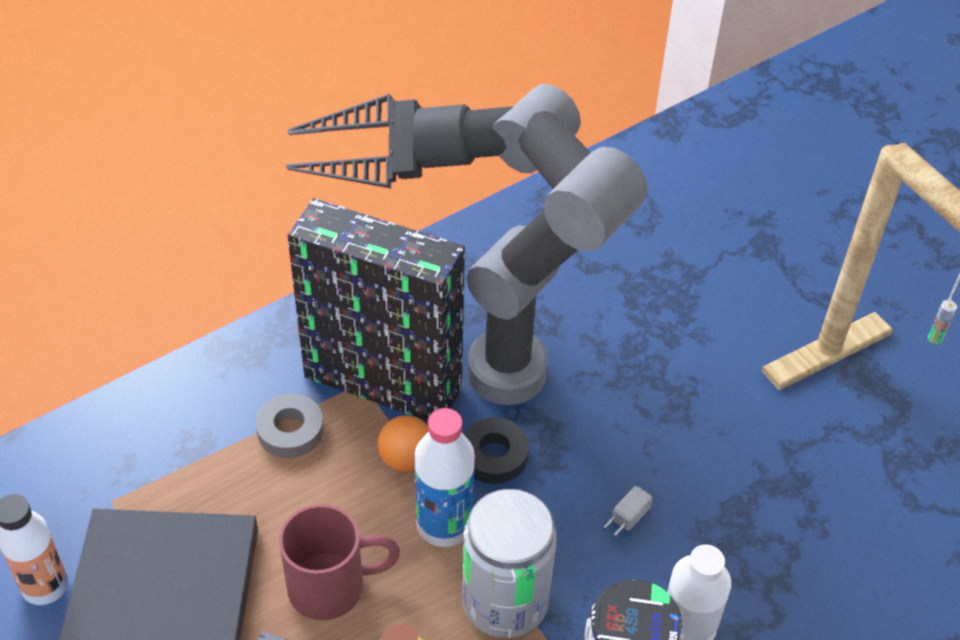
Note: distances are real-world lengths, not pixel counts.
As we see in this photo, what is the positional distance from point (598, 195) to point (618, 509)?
0.346 metres

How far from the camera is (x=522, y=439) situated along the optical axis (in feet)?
4.634

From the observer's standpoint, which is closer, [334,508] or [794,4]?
[334,508]

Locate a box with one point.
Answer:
(378, 308)

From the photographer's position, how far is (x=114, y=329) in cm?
251.7

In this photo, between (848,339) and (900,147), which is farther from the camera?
(848,339)

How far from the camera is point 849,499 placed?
1397 millimetres

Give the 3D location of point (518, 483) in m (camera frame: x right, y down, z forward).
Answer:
(0.039, 0.167, 1.400)

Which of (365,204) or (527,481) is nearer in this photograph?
(527,481)

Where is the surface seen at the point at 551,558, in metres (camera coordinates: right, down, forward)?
(0.063, 0.211, 1.215)

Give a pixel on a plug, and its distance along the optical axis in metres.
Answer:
[630,509], 1.358 metres

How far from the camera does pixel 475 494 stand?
1.391 meters

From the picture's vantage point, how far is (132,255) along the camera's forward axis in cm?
263.7

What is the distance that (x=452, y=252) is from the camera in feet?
4.269

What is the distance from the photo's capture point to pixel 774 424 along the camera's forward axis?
1.456 meters

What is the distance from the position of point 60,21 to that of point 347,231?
6.700 ft

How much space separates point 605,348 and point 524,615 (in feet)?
1.208

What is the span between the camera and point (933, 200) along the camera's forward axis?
1.251 m

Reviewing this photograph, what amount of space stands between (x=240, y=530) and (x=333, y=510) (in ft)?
0.362
